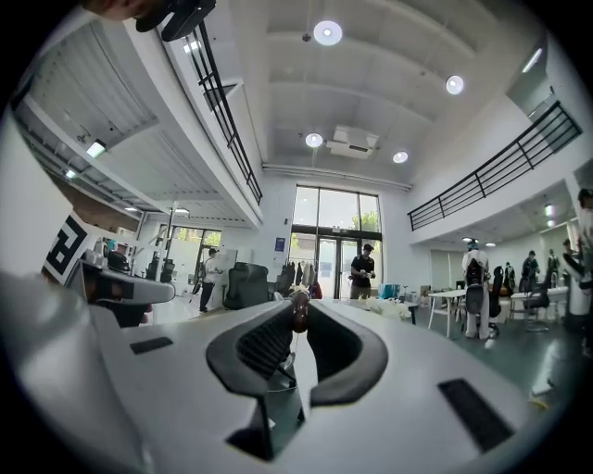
Q: Checking: how far is point (421, 153) from my camera right now? Use meters. A rough figure will do.
A: Approximately 4.0 metres.
Q: Checking: how far is point (424, 192) from my camera right now? Use meters. A rough figure will do.
A: Approximately 4.0 metres.
Q: Checking: how far is point (289, 278) from my camera right now? Use meters. A rough figure will do.
A: Approximately 4.1 metres.
Q: Checking: how far is point (421, 294) from my camera right now? Use meters. A rough figure will do.
A: Approximately 4.1 metres.
Q: Checking: how far is point (369, 195) from my camera right now? Use meters. A rough figure will do.
A: Approximately 5.5 metres.
